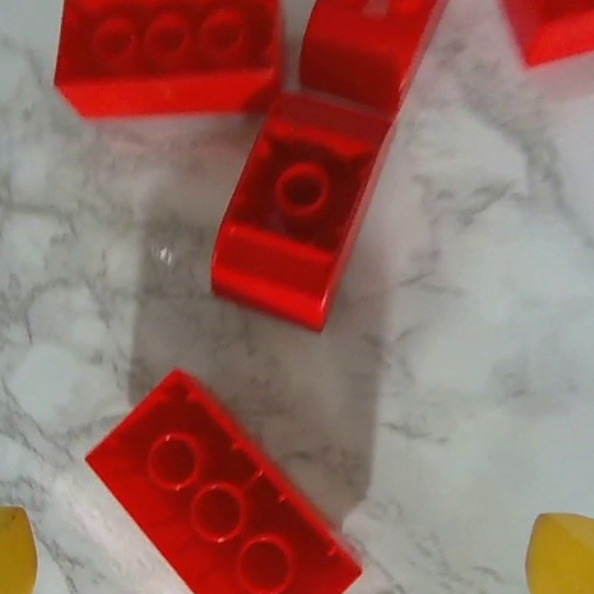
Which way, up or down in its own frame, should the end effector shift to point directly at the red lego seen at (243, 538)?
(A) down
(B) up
A
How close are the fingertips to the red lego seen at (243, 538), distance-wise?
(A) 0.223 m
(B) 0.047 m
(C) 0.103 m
B
